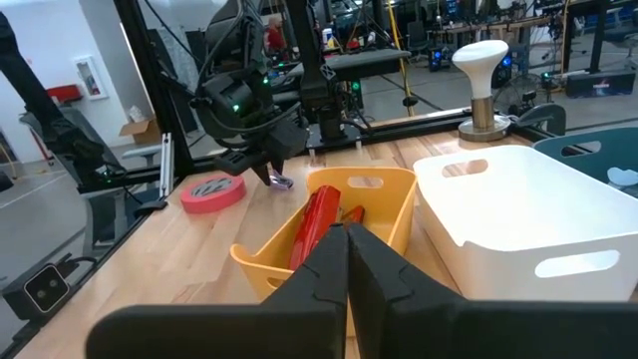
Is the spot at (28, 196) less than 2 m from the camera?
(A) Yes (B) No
B
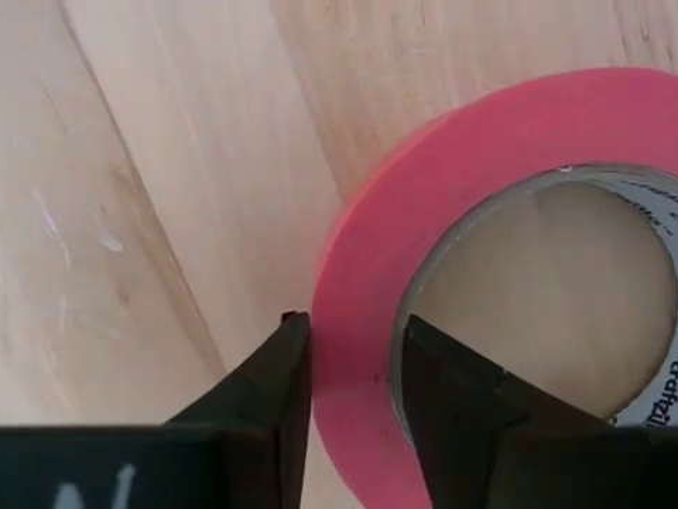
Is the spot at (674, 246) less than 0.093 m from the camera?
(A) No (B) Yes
A
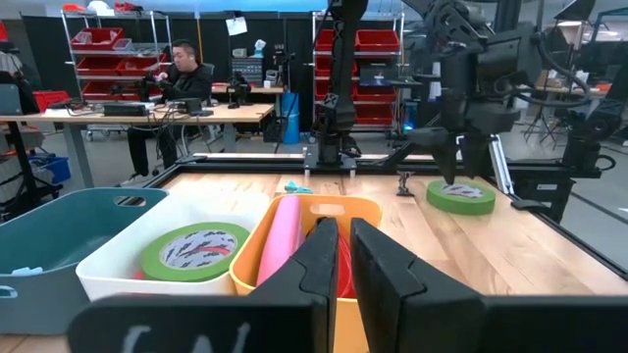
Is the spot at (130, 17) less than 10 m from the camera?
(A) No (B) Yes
B
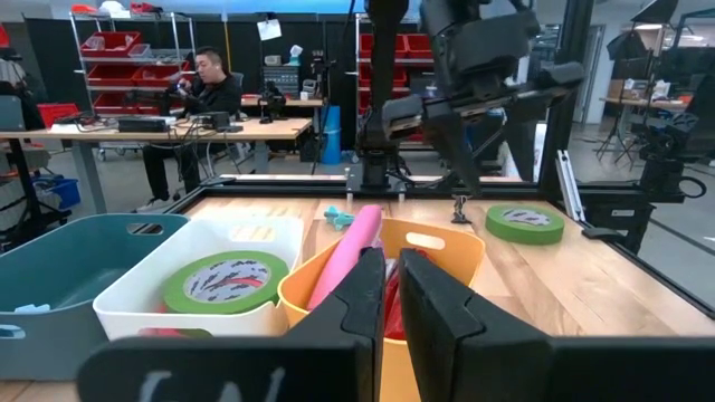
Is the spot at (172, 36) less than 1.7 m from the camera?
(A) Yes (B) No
B
